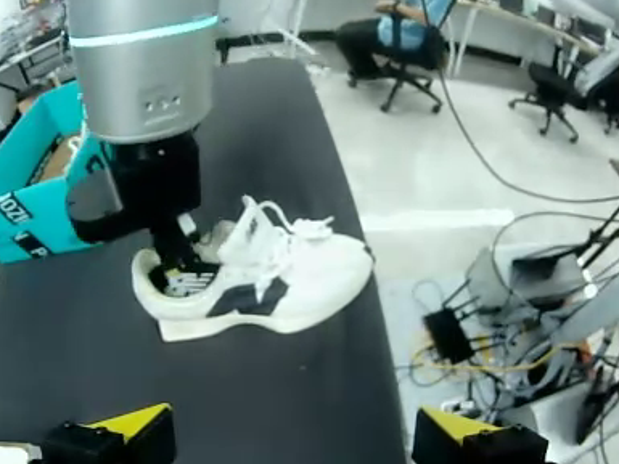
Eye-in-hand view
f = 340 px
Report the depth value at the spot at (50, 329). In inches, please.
~15.4 inches
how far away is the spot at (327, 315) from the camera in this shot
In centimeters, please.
~41.0 centimeters
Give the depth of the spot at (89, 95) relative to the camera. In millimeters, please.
~170 millimeters
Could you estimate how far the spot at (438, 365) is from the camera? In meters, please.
~0.982 meters
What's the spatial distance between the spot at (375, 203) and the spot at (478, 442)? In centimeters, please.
~156.4 centimeters
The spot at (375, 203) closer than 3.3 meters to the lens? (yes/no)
Yes
